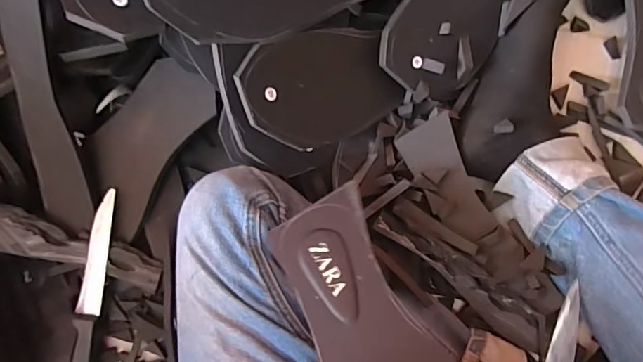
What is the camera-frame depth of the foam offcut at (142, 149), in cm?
46.6
